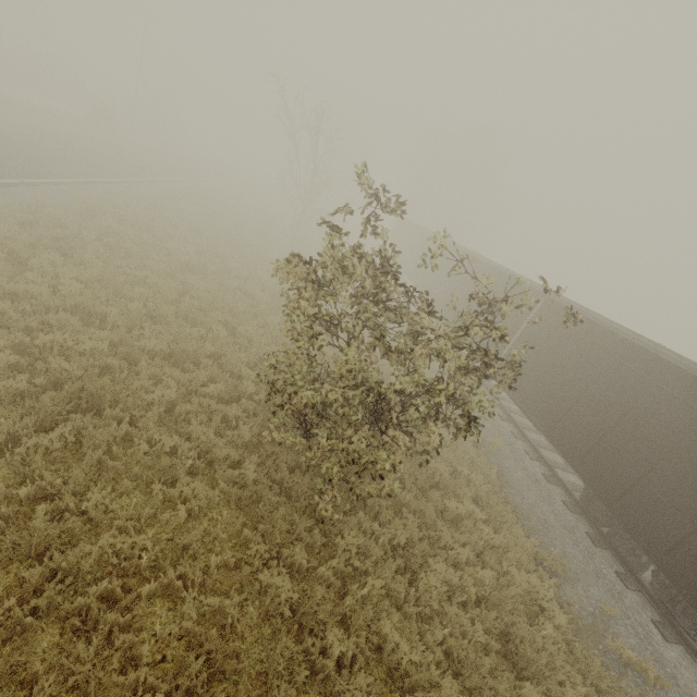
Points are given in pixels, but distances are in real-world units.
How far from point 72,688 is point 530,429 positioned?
47.9 ft

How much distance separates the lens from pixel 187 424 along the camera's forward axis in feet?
23.4

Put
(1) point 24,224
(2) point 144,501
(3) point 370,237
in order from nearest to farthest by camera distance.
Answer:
(2) point 144,501 → (1) point 24,224 → (3) point 370,237

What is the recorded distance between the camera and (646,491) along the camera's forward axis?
8008 mm

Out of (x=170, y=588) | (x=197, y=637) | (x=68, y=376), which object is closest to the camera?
(x=197, y=637)

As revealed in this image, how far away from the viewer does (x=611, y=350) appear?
9992 millimetres

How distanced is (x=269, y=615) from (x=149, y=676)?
1.57m

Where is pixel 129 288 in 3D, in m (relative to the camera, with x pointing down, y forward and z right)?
(-1.79, 10.30, -6.48)

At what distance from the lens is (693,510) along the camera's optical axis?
716 centimetres

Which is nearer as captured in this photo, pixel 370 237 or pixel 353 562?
pixel 353 562

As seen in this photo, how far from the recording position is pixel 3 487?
474 cm

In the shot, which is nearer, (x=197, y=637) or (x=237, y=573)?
(x=197, y=637)

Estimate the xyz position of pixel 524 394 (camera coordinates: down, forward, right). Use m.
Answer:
(1.64, 12.34, 6.23)

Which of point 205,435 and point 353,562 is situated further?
point 205,435

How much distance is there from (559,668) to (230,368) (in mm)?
9105

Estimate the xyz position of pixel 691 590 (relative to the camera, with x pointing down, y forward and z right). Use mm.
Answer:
(4704, 6766, 6649)

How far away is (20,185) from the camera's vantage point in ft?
44.3

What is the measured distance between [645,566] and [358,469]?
24.8ft

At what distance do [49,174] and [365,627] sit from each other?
20962 millimetres

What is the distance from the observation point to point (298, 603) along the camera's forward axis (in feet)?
16.9

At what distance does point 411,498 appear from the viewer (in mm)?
8008

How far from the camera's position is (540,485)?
10.7 meters
